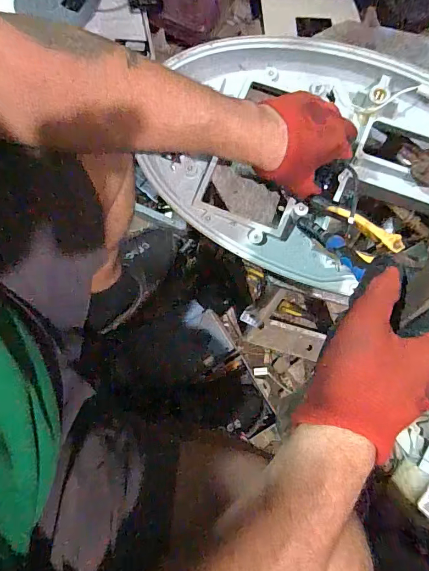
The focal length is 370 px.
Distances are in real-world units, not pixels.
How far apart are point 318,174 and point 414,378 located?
1.008 ft

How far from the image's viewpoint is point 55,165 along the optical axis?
380mm

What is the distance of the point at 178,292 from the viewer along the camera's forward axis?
0.81 meters

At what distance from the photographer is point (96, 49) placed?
0.953 ft

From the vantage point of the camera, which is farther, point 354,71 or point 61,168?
point 354,71

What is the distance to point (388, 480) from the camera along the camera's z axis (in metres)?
0.71

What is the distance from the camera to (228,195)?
49.3cm

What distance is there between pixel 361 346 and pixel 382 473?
2.131 feet

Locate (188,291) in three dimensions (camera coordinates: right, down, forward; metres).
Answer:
(-0.056, 0.015, 0.810)

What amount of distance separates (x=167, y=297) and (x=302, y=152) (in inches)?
19.08

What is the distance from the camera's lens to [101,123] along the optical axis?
1.026ft

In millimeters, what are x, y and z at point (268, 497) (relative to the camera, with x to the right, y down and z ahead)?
(33, 131, 225)

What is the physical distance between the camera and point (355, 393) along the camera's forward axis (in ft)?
0.71

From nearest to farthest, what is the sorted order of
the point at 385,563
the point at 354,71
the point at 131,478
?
the point at 131,478 → the point at 354,71 → the point at 385,563

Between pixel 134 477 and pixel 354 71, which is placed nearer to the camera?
pixel 134 477

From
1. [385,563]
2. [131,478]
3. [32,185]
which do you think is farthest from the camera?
[385,563]

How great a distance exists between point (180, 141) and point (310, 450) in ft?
0.93

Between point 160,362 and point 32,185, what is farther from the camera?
point 160,362

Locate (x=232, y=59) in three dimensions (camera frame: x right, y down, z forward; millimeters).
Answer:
(23, -284, 480)

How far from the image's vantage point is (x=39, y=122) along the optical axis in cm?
29.6

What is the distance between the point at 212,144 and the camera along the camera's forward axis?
0.36 metres

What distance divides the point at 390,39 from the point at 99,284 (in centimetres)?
55.5
